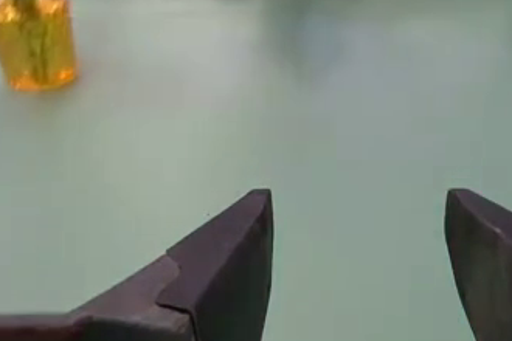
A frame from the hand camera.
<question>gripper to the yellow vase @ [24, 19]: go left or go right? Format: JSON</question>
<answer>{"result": "left"}</answer>
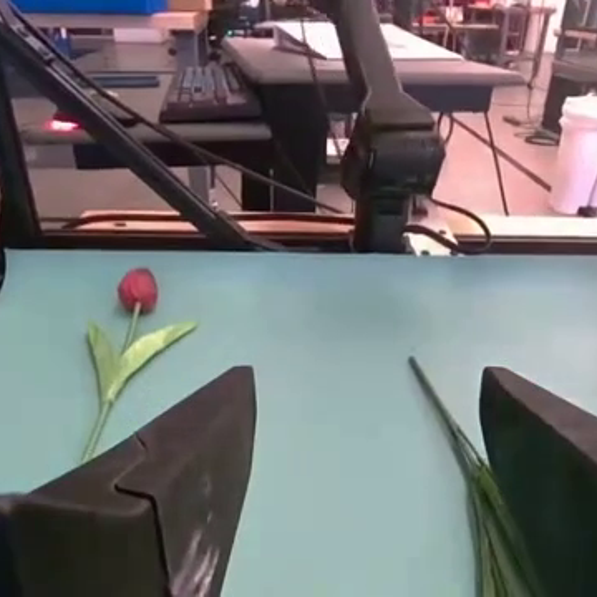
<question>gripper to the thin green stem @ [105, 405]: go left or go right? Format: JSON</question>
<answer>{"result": "left"}</answer>
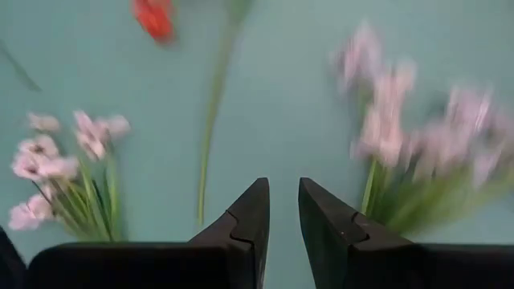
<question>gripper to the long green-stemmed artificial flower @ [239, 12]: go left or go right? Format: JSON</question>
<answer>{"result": "left"}</answer>
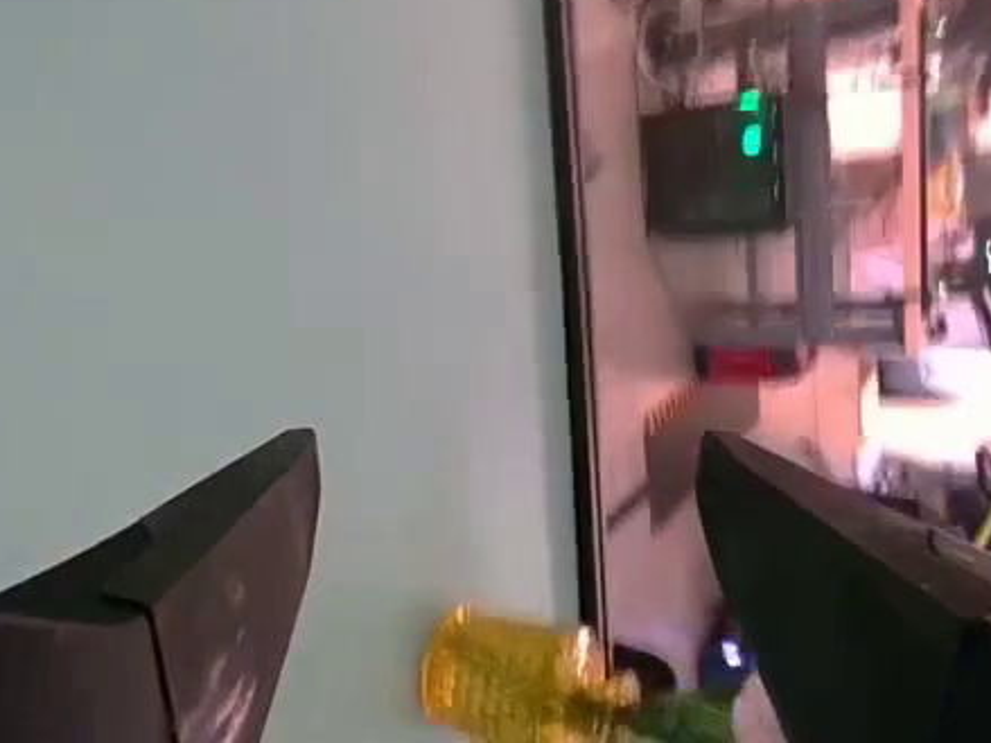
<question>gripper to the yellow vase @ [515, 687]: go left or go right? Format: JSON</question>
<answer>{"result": "right"}</answer>
